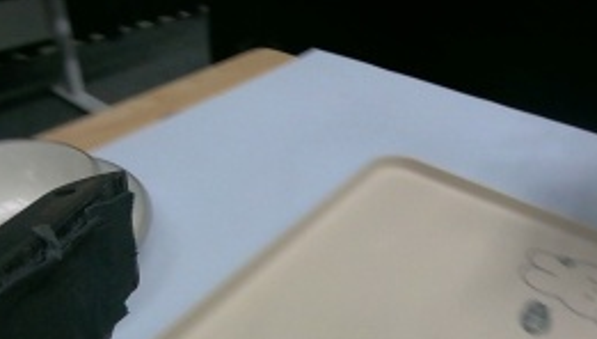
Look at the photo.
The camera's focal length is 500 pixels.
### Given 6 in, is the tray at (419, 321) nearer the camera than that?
no

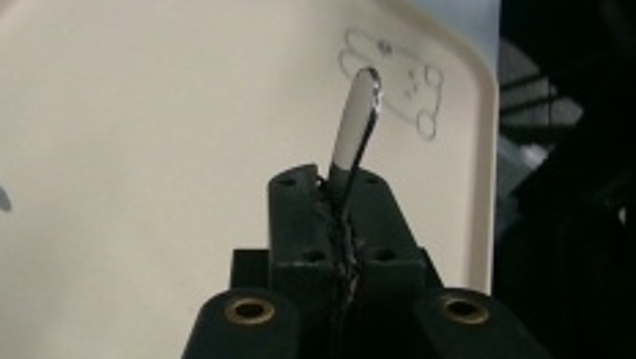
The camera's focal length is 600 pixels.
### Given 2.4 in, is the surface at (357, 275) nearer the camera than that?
no

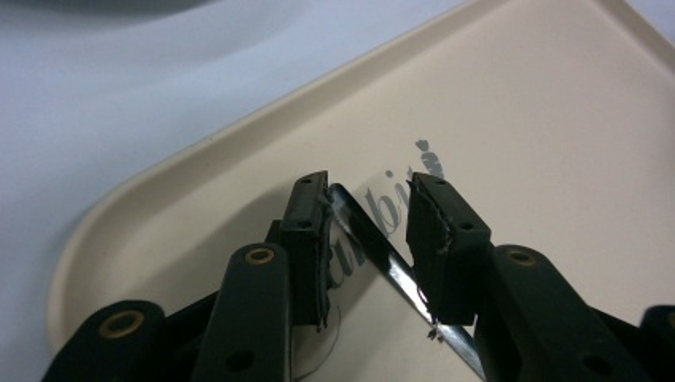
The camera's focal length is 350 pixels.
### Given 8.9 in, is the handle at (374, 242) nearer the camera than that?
yes

